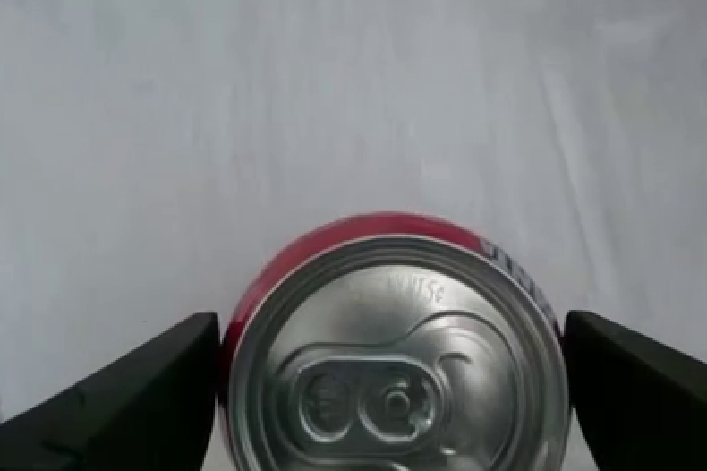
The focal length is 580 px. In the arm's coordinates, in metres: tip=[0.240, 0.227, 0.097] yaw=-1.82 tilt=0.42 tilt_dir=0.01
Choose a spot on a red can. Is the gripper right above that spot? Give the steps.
Red can: pixel (398, 391)
Where the gripper would land: (400, 341)
Error right in the image: about 0.000 m
Error up in the image: about -0.005 m
Image right, in the arm's axes = (cos(yaw), sin(yaw)) = (cos(-1.82), sin(-1.82)) = (-0.247, -0.969)
Image up, in the arm's axes = (-sin(yaw), cos(yaw)) = (0.969, -0.247)
Move = error right * image right + error up * image up = 0.000 * (-0.247, -0.969) + (-0.005) * (0.969, -0.247) = (-0.005, 0.001) m
New position = tip + move = (0.240, 0.227) + (-0.005, 0.001) = (0.235, 0.228) m
Distance to move = sqrt((-0.005)^2 + 0.001^2) = 0.005 m
Lined up (within 0.02 m)? 0.005 < 0.02, so yes
